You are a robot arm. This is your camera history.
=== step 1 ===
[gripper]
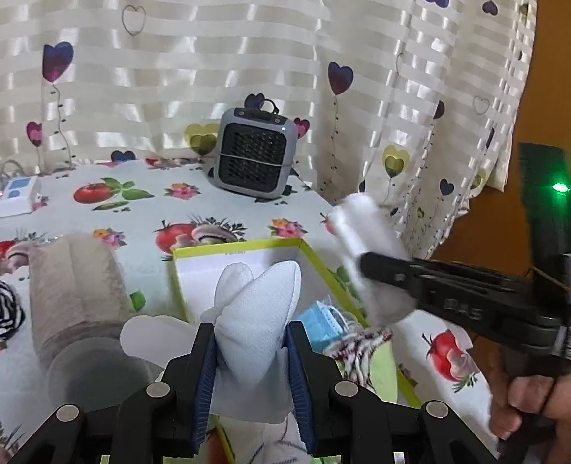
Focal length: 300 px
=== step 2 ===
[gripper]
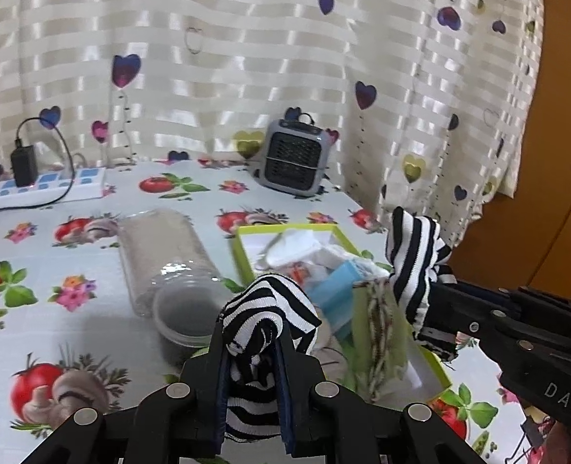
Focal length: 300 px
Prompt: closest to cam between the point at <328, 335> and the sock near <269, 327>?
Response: sock near <269, 327>

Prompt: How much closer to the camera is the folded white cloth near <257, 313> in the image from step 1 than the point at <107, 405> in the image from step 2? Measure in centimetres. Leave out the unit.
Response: 8.4

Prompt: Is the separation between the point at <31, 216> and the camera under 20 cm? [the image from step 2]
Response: Nope

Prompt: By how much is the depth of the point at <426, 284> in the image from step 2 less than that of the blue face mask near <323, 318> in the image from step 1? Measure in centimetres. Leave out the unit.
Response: 7.1

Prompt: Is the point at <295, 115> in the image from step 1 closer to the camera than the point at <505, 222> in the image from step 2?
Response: Yep

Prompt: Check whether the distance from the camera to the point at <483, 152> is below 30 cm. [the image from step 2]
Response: Nope

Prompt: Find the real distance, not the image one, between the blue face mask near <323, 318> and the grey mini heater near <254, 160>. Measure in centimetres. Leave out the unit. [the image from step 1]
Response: 30.1

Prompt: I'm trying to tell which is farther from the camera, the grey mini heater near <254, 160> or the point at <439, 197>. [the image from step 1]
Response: point at <439, 197>

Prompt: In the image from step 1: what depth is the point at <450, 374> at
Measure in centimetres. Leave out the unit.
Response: 27.3

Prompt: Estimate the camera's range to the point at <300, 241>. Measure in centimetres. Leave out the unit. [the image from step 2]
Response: 35.7

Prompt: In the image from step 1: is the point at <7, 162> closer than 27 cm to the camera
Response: Nope

